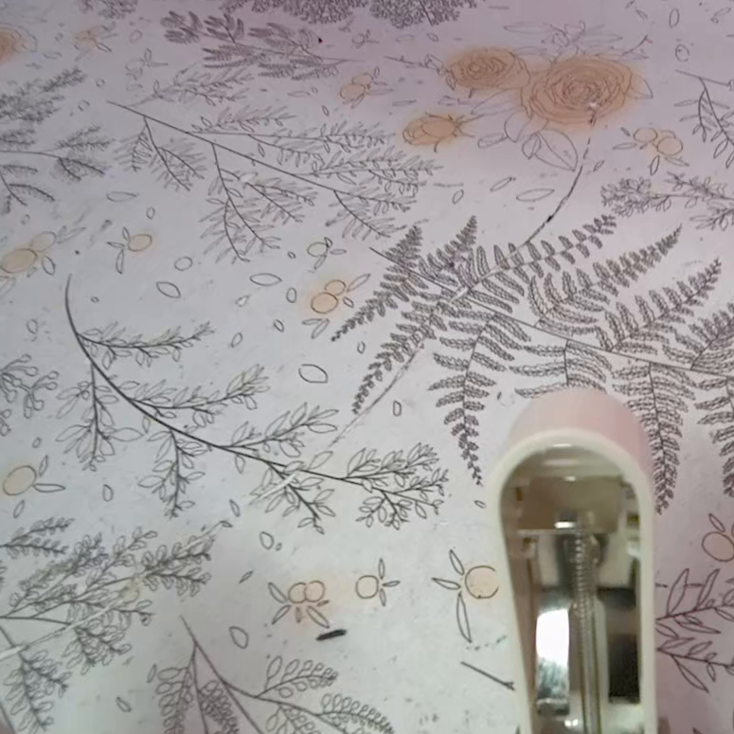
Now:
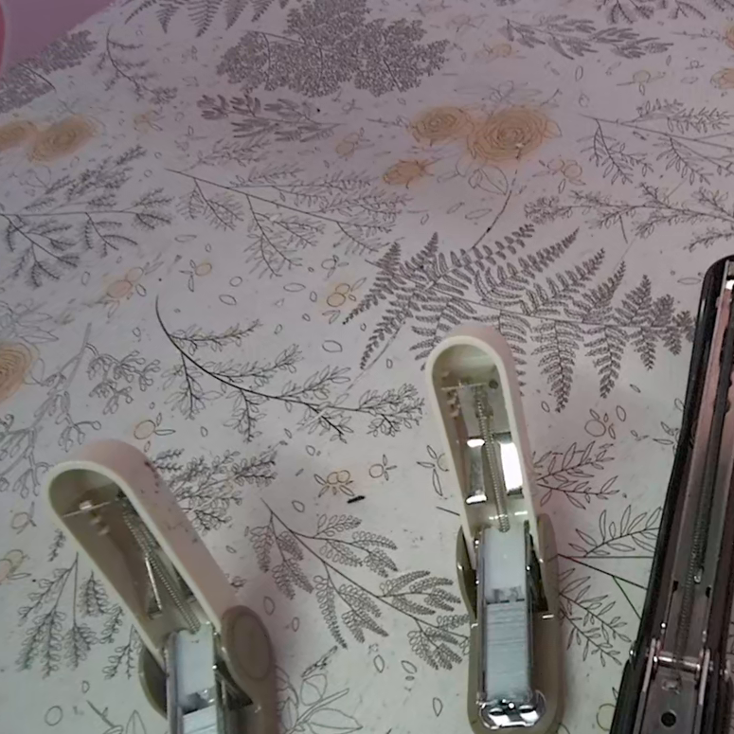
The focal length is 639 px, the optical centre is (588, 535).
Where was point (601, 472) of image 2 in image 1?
[732, 626]
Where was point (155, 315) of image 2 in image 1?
[63, 304]
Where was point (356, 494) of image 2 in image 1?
[333, 626]
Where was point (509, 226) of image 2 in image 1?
[579, 216]
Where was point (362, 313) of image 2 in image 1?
[360, 327]
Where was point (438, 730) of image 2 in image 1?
out of view
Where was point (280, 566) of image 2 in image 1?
out of view
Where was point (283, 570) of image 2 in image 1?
out of view
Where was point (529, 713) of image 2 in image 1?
out of view
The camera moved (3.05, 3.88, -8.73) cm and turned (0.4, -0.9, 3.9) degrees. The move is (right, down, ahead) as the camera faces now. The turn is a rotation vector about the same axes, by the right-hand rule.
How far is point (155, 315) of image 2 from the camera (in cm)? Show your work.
Match in image 1: (63, 304)
Lens distortion: small, but non-square pixels can throw off triangulation
Depth ~ 29.7 cm
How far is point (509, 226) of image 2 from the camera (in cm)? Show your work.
Match in image 1: (579, 216)
Lens distortion: small, but non-square pixels can throw off triangulation
Depth ~ 29.5 cm
